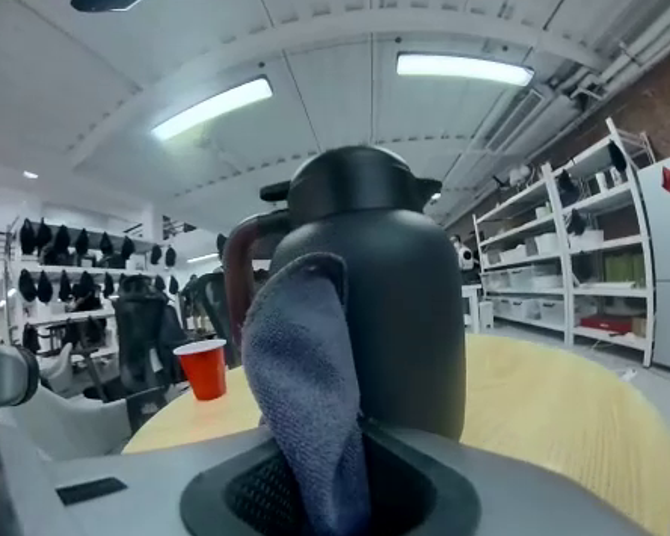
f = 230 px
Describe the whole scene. A wide-angle view shows a black jug with a handle standing on a round, light wooden table, with a dark blue-grey cloth in front of it and a red cup to the left. Behind the table is a large room with white shelving on both sides, where many dark items hang on the left and bins and boxes sit on the right. Bright rectangular lights are mounted on the white ceiling.
the dark blue cloth at 307,402 further from lens than the surface at 479,221 No
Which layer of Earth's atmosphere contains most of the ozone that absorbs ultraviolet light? The stratosphere contains most of Earth's ozone.
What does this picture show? A gripper holds a dark blue-grey cloth in front of a large black jug on a round wooden table, with a red cup nearby and shelves in the background.
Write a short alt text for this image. A gripper holding a dark cloth up to a black jug on a light wooden table.
